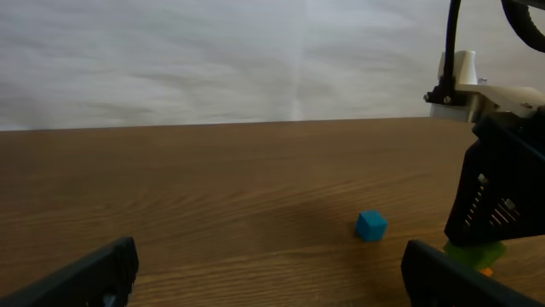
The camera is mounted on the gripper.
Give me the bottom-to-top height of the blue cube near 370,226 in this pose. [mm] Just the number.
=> 26
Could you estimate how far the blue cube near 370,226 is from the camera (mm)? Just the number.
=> 337
